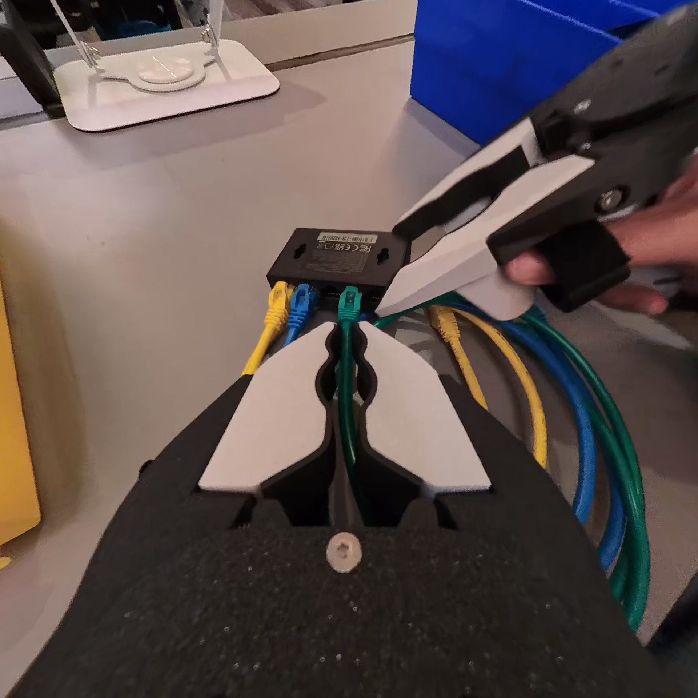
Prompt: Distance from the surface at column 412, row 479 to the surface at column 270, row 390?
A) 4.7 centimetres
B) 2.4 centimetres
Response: A

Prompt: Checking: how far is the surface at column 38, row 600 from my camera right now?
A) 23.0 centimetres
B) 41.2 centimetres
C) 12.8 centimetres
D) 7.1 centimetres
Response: C

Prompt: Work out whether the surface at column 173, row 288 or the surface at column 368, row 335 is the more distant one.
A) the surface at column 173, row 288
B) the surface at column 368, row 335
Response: A

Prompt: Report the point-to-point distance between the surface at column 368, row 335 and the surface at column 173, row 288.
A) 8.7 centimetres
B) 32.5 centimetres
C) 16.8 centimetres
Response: C

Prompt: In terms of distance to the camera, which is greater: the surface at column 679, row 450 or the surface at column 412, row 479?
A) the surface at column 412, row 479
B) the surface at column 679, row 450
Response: B

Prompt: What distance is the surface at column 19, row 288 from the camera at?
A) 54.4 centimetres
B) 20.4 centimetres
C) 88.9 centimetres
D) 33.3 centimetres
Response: B

